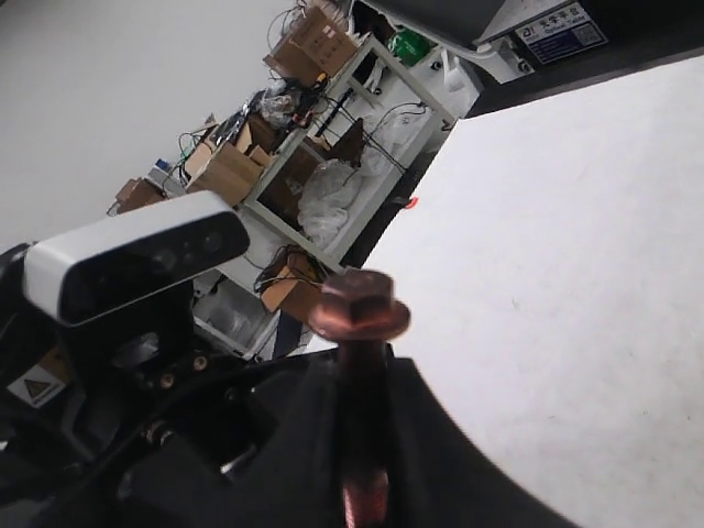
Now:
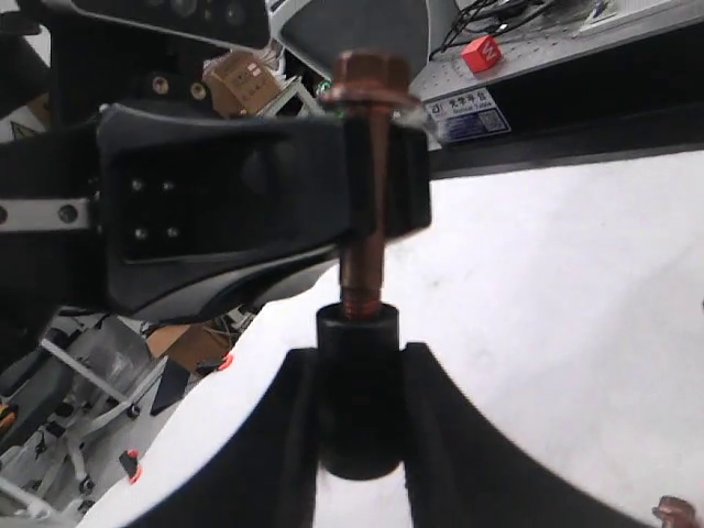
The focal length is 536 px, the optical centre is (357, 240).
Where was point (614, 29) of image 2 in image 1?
out of view
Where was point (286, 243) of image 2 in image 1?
moved
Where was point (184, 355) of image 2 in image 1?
[294, 308]
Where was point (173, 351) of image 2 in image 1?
[284, 305]
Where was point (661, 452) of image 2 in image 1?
out of view
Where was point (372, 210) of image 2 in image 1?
moved
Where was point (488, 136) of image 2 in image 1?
[584, 51]
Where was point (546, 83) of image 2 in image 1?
out of view
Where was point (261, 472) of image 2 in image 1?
on the gripper
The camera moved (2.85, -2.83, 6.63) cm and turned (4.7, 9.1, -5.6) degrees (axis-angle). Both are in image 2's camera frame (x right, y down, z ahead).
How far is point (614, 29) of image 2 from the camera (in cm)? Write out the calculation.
Same point in image 1: out of view, so can't triangulate
Depth ≈ 51.4 cm
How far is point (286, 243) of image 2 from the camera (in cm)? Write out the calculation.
Same point in image 1: it moved, so can't triangulate
Depth ≈ 11.1 cm
